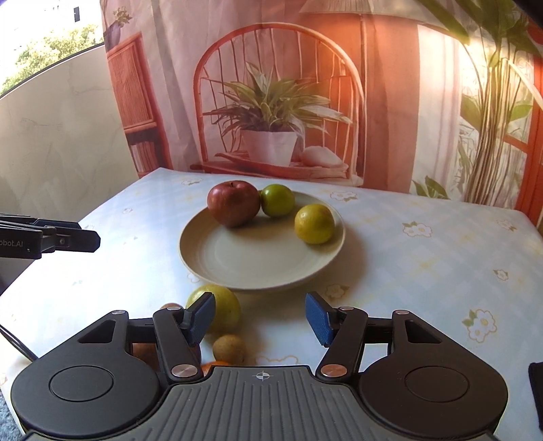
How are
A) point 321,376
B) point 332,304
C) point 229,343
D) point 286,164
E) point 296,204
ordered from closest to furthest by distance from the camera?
1. point 321,376
2. point 229,343
3. point 332,304
4. point 296,204
5. point 286,164

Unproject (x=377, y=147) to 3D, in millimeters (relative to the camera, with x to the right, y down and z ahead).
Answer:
(245, -187, 468)

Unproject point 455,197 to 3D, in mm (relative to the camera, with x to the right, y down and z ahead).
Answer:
(443, -89, 446)

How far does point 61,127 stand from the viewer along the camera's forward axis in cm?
70.3

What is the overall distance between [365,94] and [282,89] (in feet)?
0.569

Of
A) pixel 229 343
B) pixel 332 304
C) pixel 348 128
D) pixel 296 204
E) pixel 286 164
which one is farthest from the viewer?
pixel 286 164

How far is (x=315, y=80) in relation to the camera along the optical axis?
1.417 ft

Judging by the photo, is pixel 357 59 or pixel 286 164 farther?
pixel 286 164

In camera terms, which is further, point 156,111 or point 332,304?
point 156,111

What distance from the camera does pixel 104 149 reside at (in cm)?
87.9

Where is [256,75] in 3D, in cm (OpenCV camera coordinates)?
(-0.8, -35.0, 47.2)

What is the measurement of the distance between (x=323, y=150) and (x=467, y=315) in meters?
0.435

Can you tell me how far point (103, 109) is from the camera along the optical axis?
79.2 centimetres

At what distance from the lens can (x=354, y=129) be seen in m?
0.464

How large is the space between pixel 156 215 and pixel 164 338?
1.290 ft

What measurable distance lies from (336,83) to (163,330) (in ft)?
1.679

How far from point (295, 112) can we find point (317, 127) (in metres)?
0.056

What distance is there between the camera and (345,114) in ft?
1.486

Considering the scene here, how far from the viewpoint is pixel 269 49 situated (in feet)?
1.382

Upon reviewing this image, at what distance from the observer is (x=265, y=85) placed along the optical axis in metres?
0.480

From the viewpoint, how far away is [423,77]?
0.335m

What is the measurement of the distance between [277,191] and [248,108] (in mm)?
307

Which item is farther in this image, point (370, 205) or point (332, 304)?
point (370, 205)
